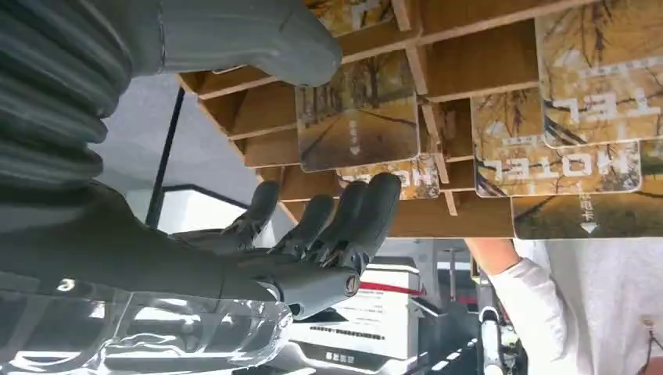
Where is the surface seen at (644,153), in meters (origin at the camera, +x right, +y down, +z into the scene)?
(0.121, -0.014, 0.130)

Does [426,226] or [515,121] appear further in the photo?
[426,226]

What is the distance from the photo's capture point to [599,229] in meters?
0.137

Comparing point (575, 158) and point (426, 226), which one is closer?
point (575, 158)

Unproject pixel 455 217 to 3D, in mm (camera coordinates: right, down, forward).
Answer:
(67, 15, 183)

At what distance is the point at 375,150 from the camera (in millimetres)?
140

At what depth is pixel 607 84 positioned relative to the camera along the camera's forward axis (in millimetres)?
107

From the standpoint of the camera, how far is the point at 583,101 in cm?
10.9

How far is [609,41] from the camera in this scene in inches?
4.21

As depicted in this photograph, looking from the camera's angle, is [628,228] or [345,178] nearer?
[628,228]

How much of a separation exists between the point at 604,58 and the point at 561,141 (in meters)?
0.029

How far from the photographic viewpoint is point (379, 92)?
13.9 cm

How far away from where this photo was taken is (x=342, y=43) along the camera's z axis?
0.419ft

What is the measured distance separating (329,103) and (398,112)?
0.032 metres

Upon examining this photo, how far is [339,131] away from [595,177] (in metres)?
0.101

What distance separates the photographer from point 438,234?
0.609 feet

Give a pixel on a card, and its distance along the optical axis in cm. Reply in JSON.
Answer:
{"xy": [360, 117], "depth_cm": 14.3}

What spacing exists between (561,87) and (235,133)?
5.59 inches
